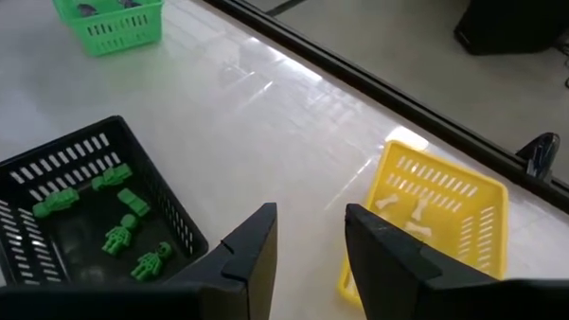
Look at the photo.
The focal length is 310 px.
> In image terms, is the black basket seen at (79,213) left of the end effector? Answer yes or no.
Yes
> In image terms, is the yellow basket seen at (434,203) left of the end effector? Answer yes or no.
No
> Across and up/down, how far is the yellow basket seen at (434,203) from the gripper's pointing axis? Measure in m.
0.134 m to the right, 0.086 m down
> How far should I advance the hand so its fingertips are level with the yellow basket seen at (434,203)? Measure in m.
0.180 m
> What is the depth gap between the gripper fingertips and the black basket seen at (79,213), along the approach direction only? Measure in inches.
5.5 in
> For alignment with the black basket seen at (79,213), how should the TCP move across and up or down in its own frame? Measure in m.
0.196 m to the left, 0.077 m down
